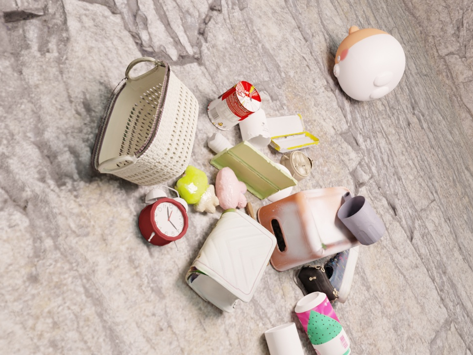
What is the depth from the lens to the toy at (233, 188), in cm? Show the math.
Opposite edges: (227, 166), (227, 209)
Actual span across the view ≈ 10.5 cm
Apparent span = 209 - 166 = 43 px
Focal length ≈ 450 px
Depth = focal length × actual span / apparent span = 450 × 10.5 / 43 = 109.9 cm
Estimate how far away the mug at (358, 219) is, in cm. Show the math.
Opposite edges: (344, 198), (379, 239)
Actual span across the view ≈ 14.3 cm
Apparent span = √((379 - 344)² + (239 - 198)²) = 54 px
Depth = focal length × actual span / apparent span = 450 × 14.3 / 54 = 119.2 cm
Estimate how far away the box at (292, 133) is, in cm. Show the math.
Opposite edges: (269, 144), (317, 138)
Actual span across the view ≈ 14.7 cm
Apparent span = √((317 - 269)² + (144 - 138)²) = 48 px
Depth = focal length × actual span / apparent span = 450 × 14.7 / 48 = 137.8 cm
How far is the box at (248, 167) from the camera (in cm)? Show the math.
Opposite edges: (210, 161), (297, 182)
Actual span across the view ≈ 22.3 cm
Apparent span = √((297 - 210)² + (182 - 161)²) = 89 px
Depth = focal length × actual span / apparent span = 450 × 22.3 / 89 = 112.8 cm
